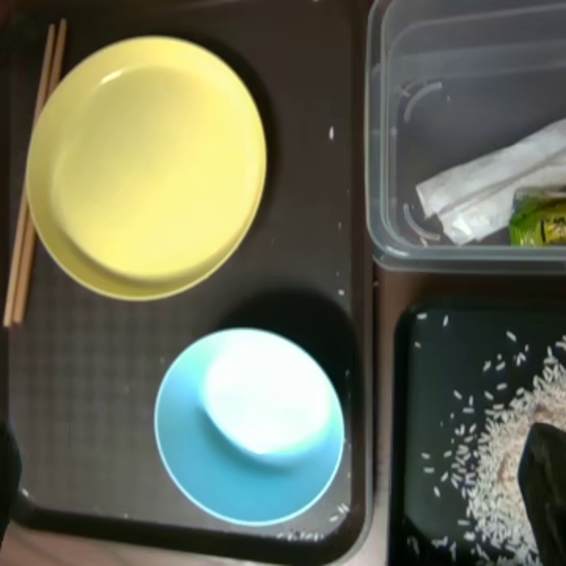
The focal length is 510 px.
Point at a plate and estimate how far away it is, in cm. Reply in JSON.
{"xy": [147, 165], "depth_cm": 38.1}
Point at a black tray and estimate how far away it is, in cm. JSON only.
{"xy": [84, 360], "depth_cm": 39.3}
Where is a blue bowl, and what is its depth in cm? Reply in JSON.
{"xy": [252, 492], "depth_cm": 33.3}
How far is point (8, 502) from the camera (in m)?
0.09
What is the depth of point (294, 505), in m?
0.31
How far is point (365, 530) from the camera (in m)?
0.34
